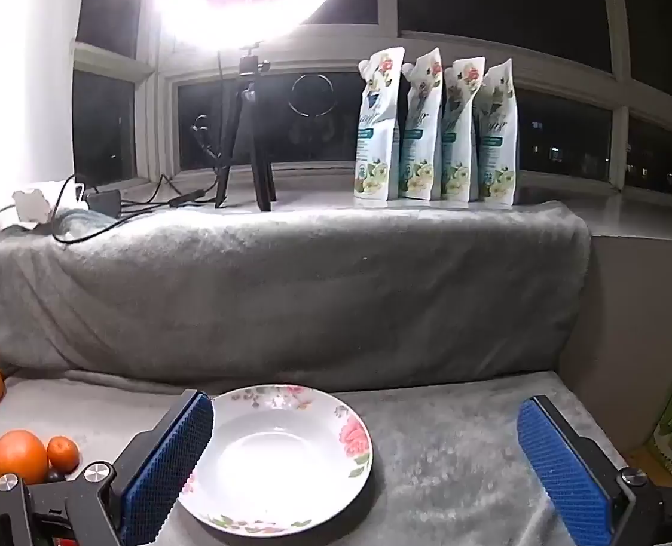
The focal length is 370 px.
1. between the spot at (x=270, y=74) and the spot at (x=542, y=247) which is further from camera
Answer in a sentence.
It would be the spot at (x=270, y=74).
2. between the spot at (x=387, y=310) and the spot at (x=427, y=534) which is further from camera
Answer in a sentence.
It would be the spot at (x=387, y=310).
3. between the spot at (x=354, y=374) and the spot at (x=592, y=36) which is further from camera
Answer in a sentence.
It would be the spot at (x=592, y=36).
4. What's the depth of the spot at (x=238, y=273) in this frame, in cm? Answer in a sentence.
The camera is 35 centimeters from the spot at (x=238, y=273).
5. How far off is the spot at (x=387, y=310) from the spot at (x=592, y=36), in cm? Tell me briefly.
Approximately 138 centimeters.
6. Q: distance between the spot at (x=542, y=247) and the spot at (x=354, y=374), in cm? Tell me briefly.
roughly 25 centimeters
